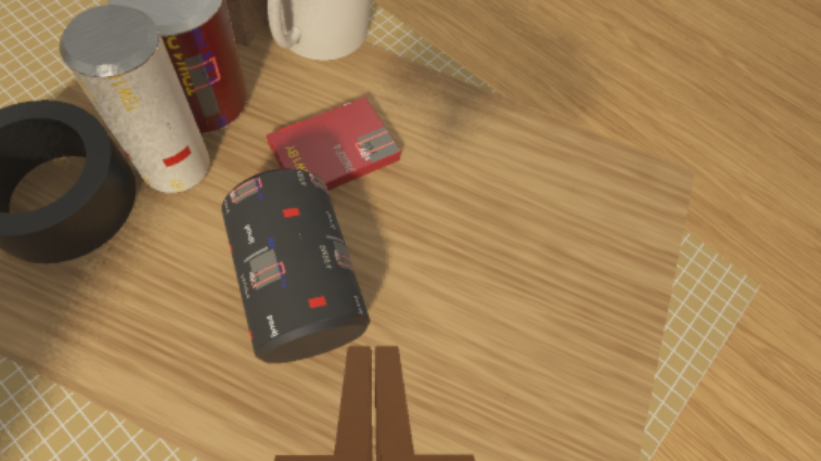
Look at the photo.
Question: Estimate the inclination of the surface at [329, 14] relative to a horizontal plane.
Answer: 89°

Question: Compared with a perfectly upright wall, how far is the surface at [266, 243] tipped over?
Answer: 70°

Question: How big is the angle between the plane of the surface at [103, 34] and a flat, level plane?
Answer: 0°

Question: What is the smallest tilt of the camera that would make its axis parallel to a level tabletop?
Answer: 63°

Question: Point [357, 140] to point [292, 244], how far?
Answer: 6 inches

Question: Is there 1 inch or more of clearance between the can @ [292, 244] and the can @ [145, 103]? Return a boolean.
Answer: true

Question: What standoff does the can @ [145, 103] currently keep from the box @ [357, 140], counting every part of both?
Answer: 2 inches

